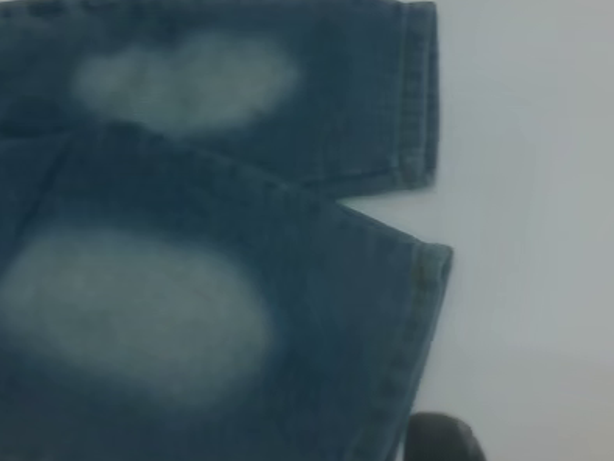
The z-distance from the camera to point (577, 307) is 50.6cm.
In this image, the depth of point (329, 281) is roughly 52.5cm.
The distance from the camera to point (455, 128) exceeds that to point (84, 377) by 9.9cm.
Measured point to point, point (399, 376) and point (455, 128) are 18.3cm apart.
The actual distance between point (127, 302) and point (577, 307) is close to 24.2cm.
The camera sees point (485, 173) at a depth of 57.0cm.
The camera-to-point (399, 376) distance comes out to 48.5cm.
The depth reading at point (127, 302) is 52.6cm.
